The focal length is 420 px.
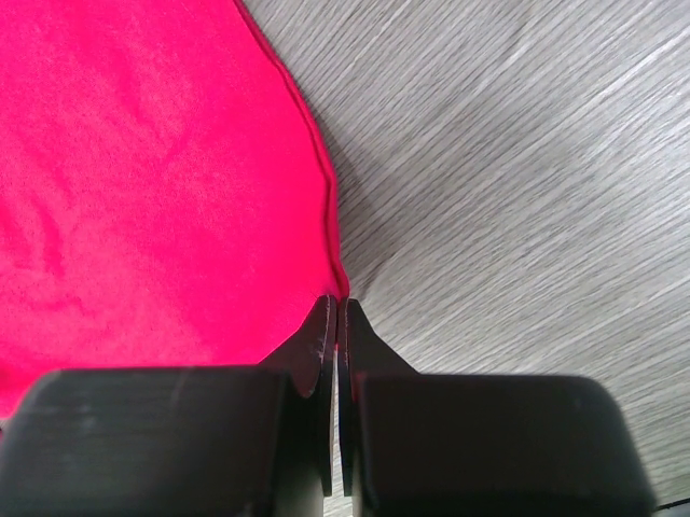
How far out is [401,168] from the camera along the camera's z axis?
167 millimetres

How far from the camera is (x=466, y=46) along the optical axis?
0.477 ft

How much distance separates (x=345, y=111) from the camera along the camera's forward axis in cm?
16.7

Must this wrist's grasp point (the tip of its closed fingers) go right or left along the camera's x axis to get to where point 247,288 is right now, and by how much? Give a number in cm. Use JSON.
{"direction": "left", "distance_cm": 4.5}

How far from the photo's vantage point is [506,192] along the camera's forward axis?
0.513 ft

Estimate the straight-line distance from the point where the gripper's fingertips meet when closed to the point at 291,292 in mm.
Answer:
52

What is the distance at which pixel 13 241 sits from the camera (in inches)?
9.59

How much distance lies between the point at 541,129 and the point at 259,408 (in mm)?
146

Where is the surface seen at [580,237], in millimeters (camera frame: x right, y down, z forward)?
(85, -7, 153)

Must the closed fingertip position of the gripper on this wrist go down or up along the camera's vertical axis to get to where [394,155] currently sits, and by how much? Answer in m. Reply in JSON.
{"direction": "up", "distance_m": 0.058}

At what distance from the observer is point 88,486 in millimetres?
30

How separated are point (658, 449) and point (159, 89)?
0.258 metres

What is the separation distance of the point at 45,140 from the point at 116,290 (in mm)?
85

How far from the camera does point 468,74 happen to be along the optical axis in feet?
0.485

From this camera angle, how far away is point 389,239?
0.584ft

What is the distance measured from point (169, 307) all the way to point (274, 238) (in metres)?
0.082

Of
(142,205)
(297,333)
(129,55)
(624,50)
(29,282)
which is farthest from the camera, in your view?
(29,282)

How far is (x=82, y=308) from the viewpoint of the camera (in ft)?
0.819

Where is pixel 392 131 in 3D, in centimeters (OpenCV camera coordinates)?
(1.8, -4.9, 16.3)

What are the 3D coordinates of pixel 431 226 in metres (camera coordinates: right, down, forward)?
(0.034, -0.013, 0.170)

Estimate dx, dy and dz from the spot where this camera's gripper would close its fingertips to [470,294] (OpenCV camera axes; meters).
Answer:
(0.054, -0.003, 0.024)

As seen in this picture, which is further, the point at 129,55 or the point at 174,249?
the point at 174,249

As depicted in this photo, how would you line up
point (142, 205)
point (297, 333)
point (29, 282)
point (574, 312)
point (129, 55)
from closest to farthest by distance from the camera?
point (297, 333) < point (574, 312) < point (129, 55) < point (142, 205) < point (29, 282)

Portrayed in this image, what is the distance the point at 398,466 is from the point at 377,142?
0.489 ft

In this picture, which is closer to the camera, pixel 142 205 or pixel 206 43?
pixel 206 43

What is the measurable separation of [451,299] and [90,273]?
199 millimetres

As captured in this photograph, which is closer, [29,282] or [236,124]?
[236,124]
